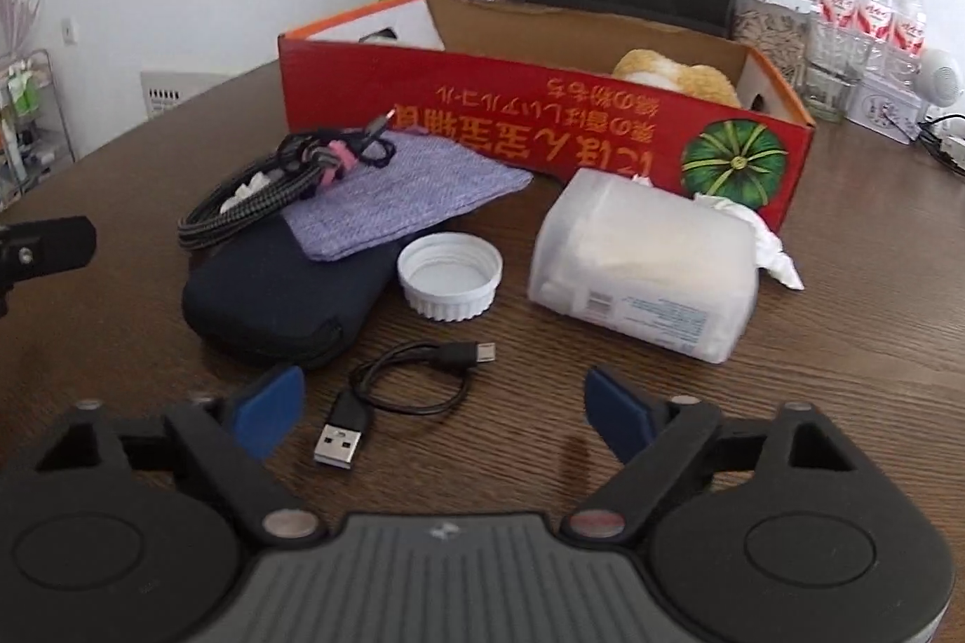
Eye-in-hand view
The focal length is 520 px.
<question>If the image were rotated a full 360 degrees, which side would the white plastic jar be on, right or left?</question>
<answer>right</answer>
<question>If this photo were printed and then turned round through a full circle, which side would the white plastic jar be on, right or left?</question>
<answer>right</answer>
